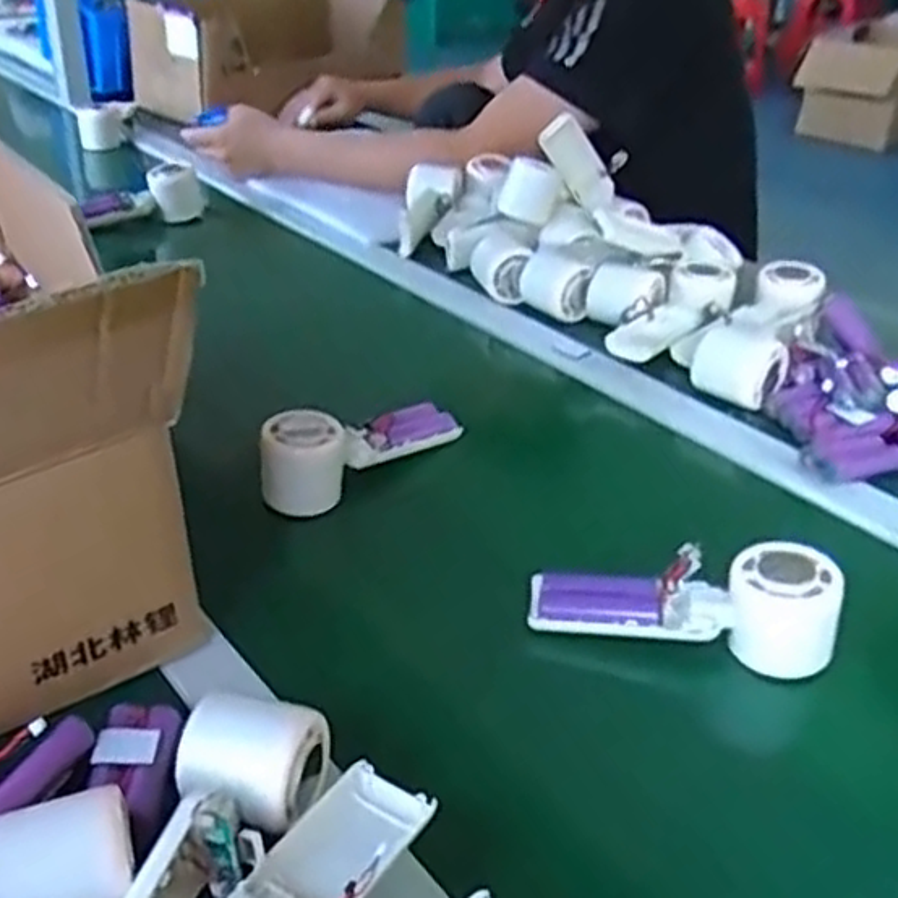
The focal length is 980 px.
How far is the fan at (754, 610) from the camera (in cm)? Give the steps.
Opposite edges: (534, 575), (837, 634)
Actual size: about 17.9 cm
Size in pixels = sqrt((837 - 534)^2 + (634 - 575)^2) = 309 px
Distance = focal length * actual size / size in pixels = 980 * 17.9 / 309 = 56.8 cm
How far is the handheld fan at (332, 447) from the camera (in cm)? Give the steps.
Opposite edges: (259, 440), (464, 430)
Actual size: about 14.9 cm
Size in pixels = sqrt((464 - 259)^2 + (440 - 430)^2) = 205 px
Distance = focal length * actual size / size in pixels = 980 * 14.9 / 205 = 71.2 cm
